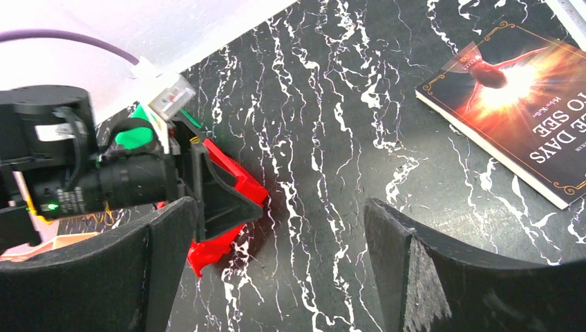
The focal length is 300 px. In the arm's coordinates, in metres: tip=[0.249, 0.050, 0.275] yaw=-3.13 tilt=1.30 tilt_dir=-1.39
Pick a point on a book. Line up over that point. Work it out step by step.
Book: at (515, 104)
Spot straight below the gripper: (396, 253)
Error right in the image ≈ 0.157 m
Error up in the image ≈ 0.154 m
Image right, in the arm's axes = (cos(yaw), sin(yaw)) = (cos(-3.13), sin(-3.13)) = (-1.000, -0.012)
Image up, in the arm's axes = (-sin(yaw), cos(yaw)) = (0.012, -1.000)
Move = error right × image right + error up × image up = 0.157 × (-1.000, -0.012) + 0.154 × (0.012, -1.000) = (-0.155, -0.156) m
New position = tip + move = (0.249, 0.050) + (-0.155, -0.156) = (0.094, -0.106) m
Distance to move = √((-0.155)² + (-0.156)²) = 0.220 m
Lined up before the move (within 0.02 m)? 0.220 ≥ 0.02, so no
